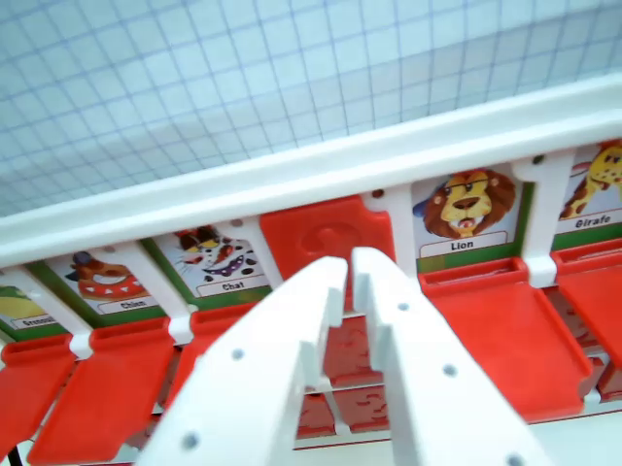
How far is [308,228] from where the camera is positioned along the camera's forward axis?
0.238 ft

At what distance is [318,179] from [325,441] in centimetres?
12.8

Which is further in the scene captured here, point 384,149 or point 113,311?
point 113,311

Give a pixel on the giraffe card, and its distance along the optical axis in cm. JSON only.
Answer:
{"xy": [598, 189], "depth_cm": 7.6}

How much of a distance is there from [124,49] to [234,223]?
0.036 meters

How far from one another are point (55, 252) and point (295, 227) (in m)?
0.052

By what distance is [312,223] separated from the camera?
0.072 m

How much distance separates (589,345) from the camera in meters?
0.104

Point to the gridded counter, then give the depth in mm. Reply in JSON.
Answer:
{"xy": [194, 87], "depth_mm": 56}

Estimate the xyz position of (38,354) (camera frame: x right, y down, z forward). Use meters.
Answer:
(-0.081, 0.040, 0.099)

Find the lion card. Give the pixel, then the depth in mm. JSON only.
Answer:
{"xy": [465, 214], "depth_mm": 79}

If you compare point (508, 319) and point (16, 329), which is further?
point (16, 329)

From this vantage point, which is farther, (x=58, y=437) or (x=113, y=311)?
(x=113, y=311)

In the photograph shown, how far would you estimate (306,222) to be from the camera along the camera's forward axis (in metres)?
0.072

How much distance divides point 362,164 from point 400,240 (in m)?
0.024

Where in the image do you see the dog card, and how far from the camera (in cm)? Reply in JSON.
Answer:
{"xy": [102, 281], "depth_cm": 9.2}

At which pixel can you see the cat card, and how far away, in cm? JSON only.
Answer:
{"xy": [219, 262], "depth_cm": 8.8}

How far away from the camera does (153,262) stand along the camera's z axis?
0.271ft

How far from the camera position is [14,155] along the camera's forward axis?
0.063 m

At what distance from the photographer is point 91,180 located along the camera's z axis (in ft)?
0.221

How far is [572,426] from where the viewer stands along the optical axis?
0.139 m

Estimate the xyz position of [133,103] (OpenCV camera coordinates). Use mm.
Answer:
(-30, -20, 57)
